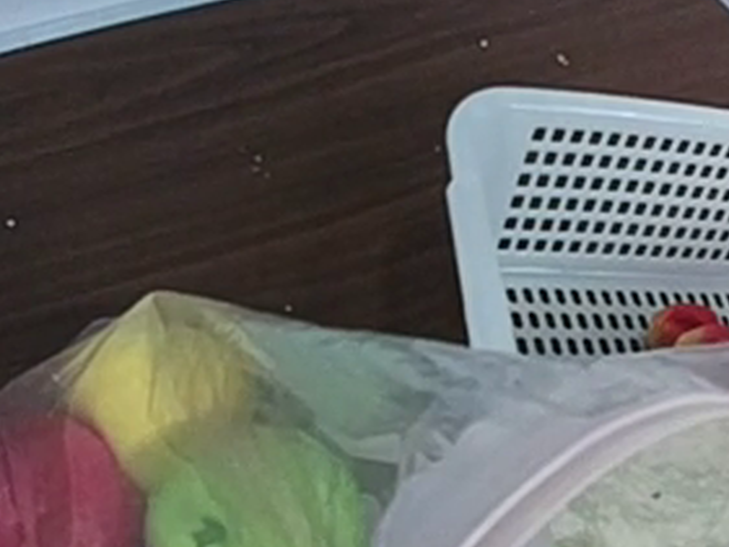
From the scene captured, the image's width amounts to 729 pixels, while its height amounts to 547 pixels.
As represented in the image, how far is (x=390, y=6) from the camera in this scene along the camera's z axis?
60.0 centimetres

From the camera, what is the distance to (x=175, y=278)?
0.437 meters

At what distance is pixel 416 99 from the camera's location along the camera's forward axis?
0.548 m

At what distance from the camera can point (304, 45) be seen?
1.830 feet

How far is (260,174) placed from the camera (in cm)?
48.6

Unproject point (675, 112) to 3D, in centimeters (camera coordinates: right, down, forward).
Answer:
(16.0, -8.2, 42.3)

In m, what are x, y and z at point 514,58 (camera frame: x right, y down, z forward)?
(0.105, -0.150, 0.590)

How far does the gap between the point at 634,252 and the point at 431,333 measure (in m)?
0.128

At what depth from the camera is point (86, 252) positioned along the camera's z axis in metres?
0.436

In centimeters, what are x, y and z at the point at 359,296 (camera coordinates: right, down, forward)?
(-0.3, 1.2, 45.2)

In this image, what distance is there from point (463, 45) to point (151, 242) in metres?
0.269

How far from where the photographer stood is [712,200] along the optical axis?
0.460m

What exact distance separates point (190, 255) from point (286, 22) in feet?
0.673

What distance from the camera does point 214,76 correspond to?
52.7 cm

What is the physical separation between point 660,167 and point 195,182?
251 millimetres

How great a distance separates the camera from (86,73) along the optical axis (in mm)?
507

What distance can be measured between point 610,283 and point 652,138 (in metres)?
0.092
